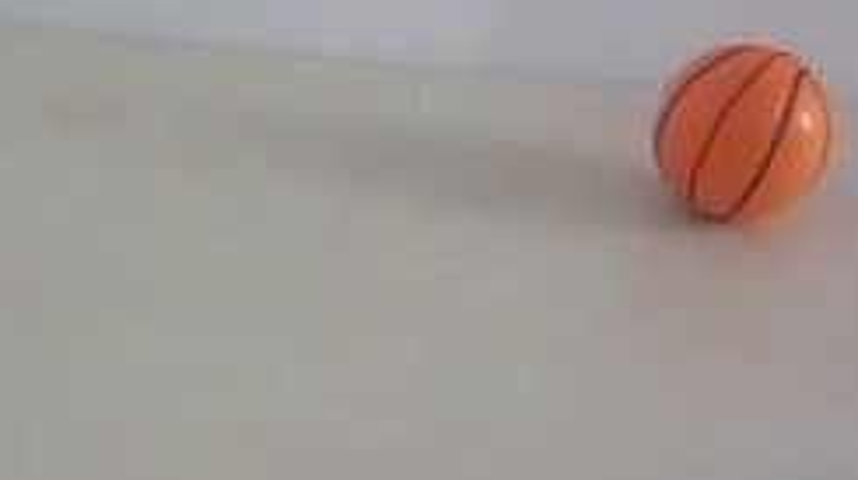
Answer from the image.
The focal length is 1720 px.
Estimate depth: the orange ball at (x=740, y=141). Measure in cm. 58.0 cm, roughly.
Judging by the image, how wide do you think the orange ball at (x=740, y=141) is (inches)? Close to 2.3 in.
